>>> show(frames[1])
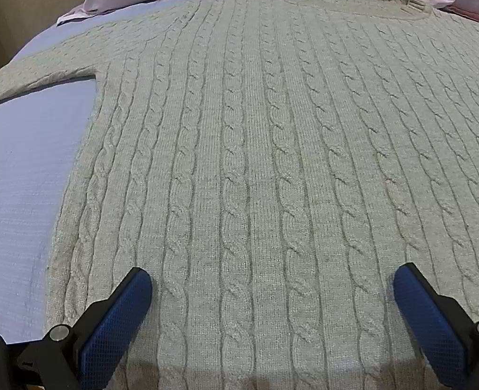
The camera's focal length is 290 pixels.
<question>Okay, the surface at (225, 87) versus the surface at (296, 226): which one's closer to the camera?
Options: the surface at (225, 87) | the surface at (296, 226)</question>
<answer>the surface at (296, 226)</answer>
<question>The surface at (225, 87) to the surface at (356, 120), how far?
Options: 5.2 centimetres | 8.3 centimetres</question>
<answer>8.3 centimetres</answer>
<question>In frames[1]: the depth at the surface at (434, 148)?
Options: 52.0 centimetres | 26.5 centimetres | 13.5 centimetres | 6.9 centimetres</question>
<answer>13.5 centimetres</answer>
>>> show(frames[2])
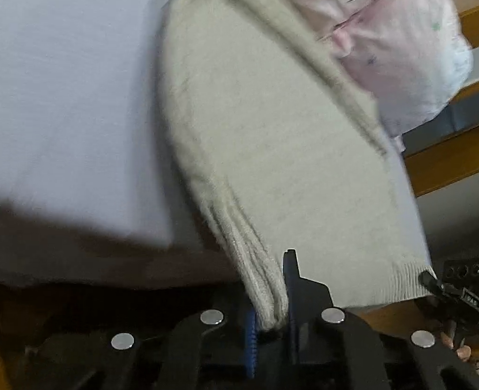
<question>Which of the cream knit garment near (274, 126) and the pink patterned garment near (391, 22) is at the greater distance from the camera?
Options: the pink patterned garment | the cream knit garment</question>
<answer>the pink patterned garment</answer>
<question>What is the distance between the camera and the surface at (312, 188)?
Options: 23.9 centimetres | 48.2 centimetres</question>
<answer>23.9 centimetres</answer>
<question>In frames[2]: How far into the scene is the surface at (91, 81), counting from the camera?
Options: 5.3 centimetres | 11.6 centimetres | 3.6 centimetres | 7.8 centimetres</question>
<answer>11.6 centimetres</answer>
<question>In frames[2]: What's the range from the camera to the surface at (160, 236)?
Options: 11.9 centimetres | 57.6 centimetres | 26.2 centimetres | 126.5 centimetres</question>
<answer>11.9 centimetres</answer>
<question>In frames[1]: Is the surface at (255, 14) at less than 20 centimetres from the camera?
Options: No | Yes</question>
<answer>No</answer>
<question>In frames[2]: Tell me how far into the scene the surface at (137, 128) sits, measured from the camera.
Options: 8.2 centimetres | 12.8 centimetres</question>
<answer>12.8 centimetres</answer>
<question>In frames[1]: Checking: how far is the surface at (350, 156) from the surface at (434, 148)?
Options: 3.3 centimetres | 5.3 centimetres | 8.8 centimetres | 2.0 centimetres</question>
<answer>5.3 centimetres</answer>
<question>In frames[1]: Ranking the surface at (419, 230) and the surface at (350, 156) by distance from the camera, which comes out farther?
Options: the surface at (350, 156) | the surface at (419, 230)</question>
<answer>the surface at (350, 156)</answer>
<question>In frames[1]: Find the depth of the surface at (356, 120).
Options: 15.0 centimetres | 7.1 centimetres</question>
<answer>15.0 centimetres</answer>
